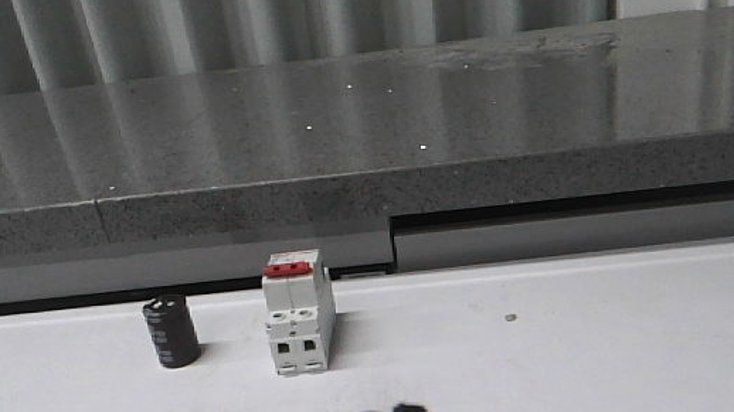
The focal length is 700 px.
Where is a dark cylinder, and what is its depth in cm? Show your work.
Location: (172, 330)
Edge pixels: (161, 296), (182, 366)
Span in pixels = √((182 − 161)² + (366 − 296)²) = 73 px
Physical span ≈ 5.3 cm
Depth = focal length × physical span / span in pixels = 700 × 5.3 / 73 = 50.8 cm
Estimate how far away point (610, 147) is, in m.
0.52
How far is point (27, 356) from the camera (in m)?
0.55
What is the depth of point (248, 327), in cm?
54.4
